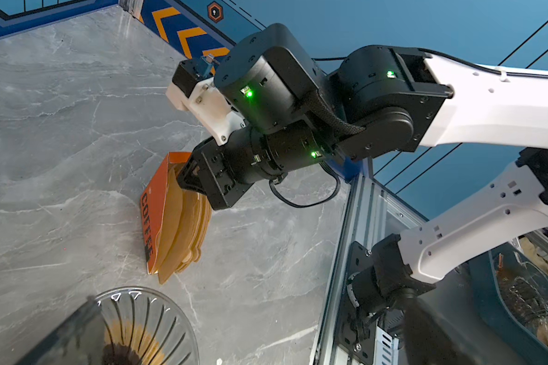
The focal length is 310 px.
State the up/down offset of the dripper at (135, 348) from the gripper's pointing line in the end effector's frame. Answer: 19.9 centimetres down
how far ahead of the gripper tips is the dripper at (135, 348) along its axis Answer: About 11.4 centimetres
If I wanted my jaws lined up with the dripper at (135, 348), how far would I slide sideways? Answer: 10.7 centimetres to the left
